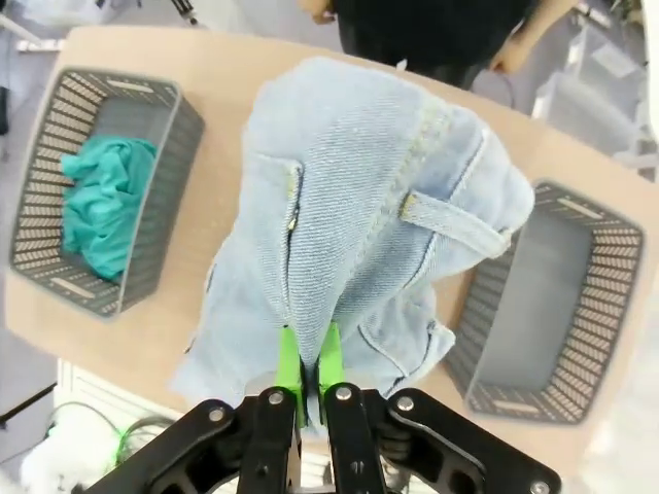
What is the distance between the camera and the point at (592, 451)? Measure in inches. 27.0 in, roughly.
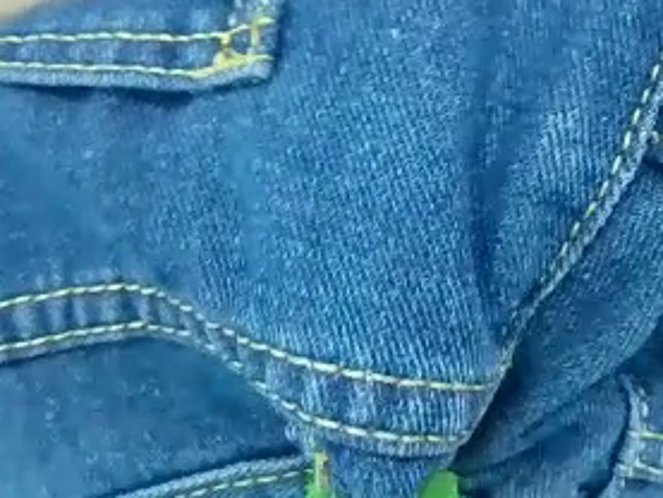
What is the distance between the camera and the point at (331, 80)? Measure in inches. 4.8 in, roughly.
